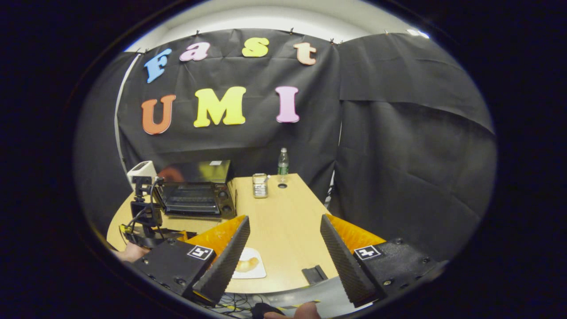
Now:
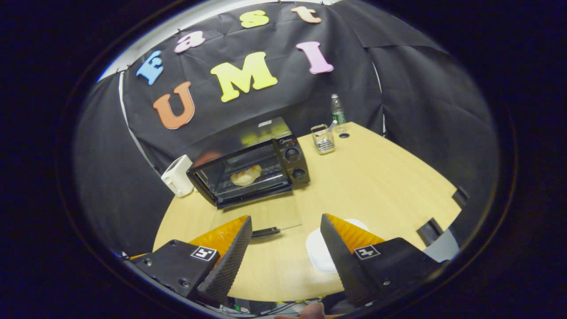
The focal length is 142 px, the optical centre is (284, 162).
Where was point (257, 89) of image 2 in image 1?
[225, 124]
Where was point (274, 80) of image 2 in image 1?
[243, 120]
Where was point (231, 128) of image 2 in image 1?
[194, 152]
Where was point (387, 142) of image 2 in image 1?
[315, 200]
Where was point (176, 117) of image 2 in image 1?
[154, 124]
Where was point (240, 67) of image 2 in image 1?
[219, 98]
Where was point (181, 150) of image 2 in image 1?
[149, 154]
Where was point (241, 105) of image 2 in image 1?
[208, 134]
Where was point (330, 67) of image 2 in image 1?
[296, 118]
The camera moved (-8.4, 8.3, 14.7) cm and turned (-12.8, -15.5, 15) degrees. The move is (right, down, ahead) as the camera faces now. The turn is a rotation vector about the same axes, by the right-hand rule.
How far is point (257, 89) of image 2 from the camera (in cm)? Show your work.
In image 1: (225, 124)
Lens distortion: too large to triangulate
Depth ≈ 71.1 cm
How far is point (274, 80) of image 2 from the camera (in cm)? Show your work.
In image 1: (243, 120)
Lens distortion: too large to triangulate
Depth ≈ 70.2 cm
